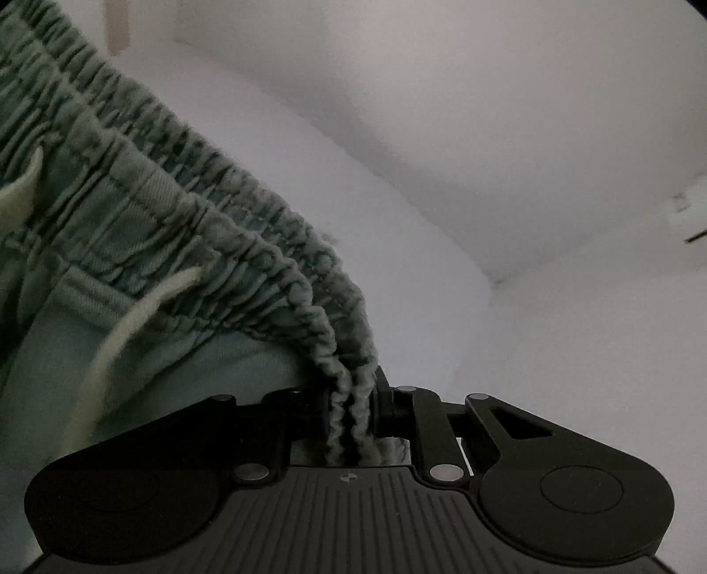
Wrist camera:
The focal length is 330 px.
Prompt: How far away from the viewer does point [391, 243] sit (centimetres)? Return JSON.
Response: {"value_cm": 167.0}

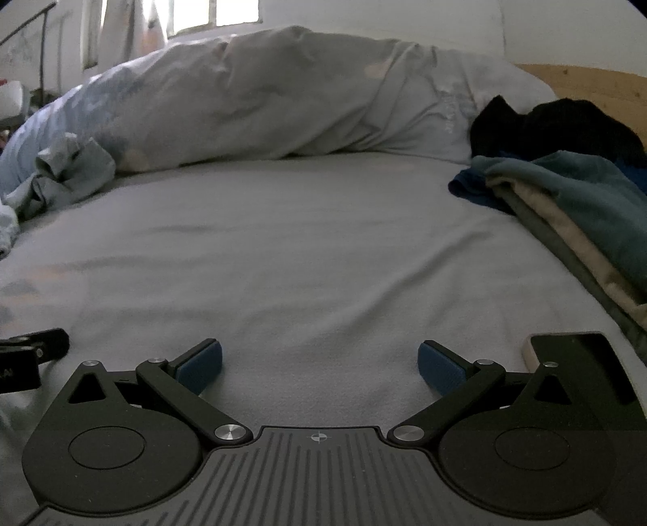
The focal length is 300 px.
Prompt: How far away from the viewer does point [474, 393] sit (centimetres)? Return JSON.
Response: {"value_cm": 6.8}

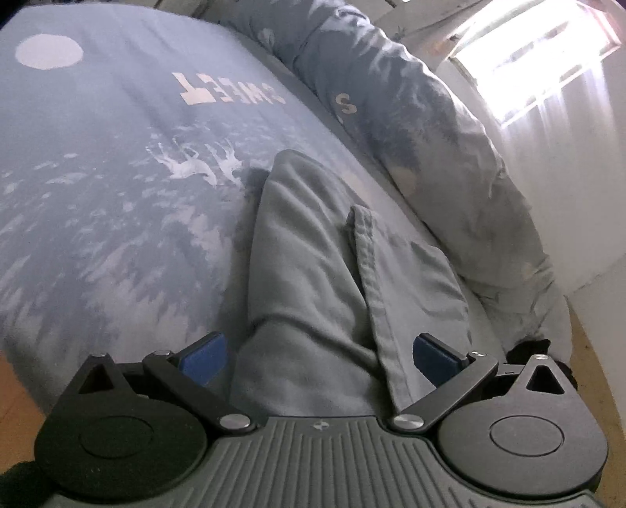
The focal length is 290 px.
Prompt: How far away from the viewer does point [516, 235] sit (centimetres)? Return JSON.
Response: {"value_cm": 73.0}

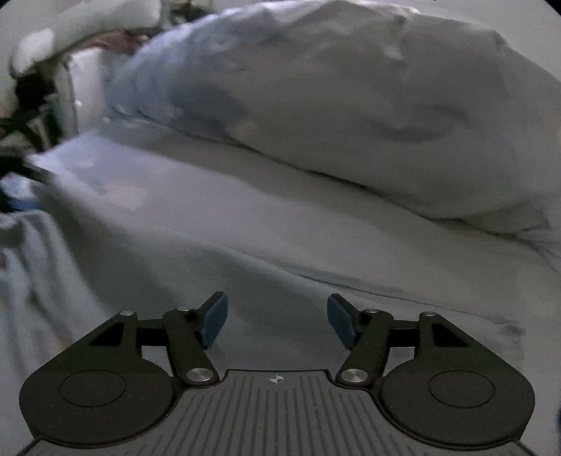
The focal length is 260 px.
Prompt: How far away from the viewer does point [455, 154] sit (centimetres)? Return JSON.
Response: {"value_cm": 27.5}

